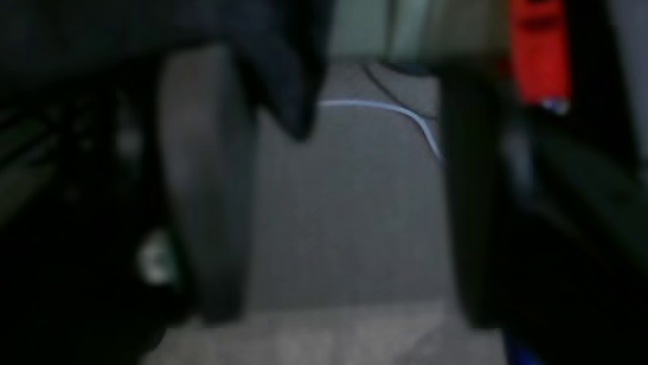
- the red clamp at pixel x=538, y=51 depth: 130 millimeters
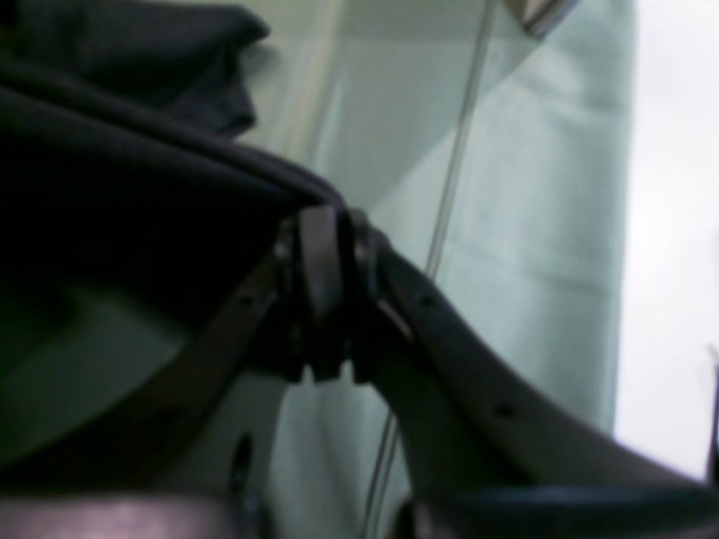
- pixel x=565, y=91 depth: 392 millimeters
